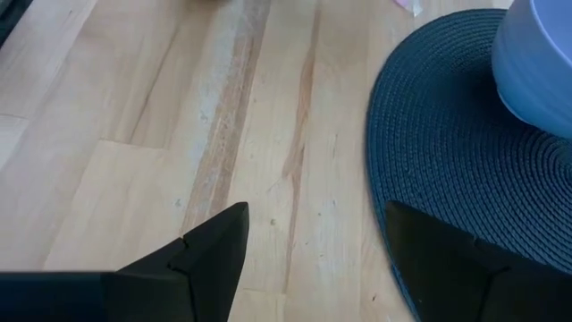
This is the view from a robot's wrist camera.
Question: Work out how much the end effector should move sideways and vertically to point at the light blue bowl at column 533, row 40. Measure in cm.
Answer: Right 15.0 cm and up 6.4 cm

